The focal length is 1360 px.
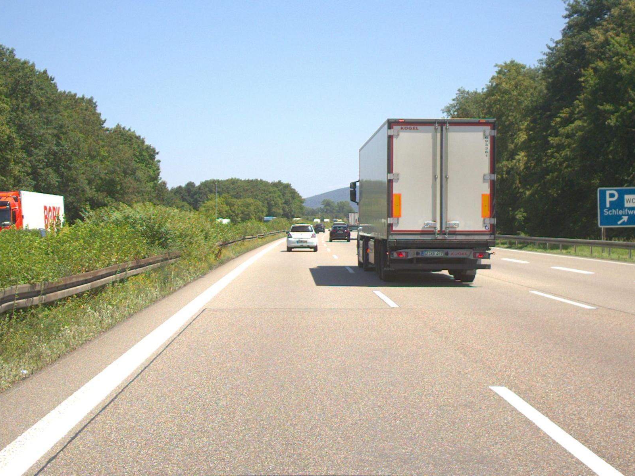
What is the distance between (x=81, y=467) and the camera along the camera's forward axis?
8384 mm

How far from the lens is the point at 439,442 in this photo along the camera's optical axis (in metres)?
9.47

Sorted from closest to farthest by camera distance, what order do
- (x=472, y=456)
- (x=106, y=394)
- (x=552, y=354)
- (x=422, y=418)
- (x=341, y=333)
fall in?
(x=472, y=456), (x=422, y=418), (x=106, y=394), (x=552, y=354), (x=341, y=333)

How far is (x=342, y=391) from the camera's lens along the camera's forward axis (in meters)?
12.3

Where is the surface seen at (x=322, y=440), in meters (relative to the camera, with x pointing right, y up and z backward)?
(0.03, -1.42, -9.57)

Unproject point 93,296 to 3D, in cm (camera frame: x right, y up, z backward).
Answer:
(-362, -94, -2187)

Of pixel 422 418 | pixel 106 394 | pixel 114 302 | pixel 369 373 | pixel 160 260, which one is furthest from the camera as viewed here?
pixel 160 260

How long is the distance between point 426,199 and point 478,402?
788 inches

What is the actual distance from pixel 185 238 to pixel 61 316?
18.1 m

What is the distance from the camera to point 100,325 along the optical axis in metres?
18.5

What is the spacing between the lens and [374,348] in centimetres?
1641

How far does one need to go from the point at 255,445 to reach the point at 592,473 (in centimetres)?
229

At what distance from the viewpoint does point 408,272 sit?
34256 millimetres

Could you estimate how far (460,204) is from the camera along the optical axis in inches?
1235

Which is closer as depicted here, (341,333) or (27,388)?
(27,388)

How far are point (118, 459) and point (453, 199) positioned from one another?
76.4 feet

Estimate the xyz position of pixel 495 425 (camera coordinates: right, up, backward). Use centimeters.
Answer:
(134, -141, -1027)

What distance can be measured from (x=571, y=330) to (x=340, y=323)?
3.38 metres

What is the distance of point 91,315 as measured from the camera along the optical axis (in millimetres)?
19334

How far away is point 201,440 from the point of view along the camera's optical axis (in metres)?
9.50

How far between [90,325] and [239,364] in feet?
13.4

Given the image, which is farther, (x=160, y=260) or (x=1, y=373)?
(x=160, y=260)

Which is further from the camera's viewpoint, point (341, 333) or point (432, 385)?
point (341, 333)
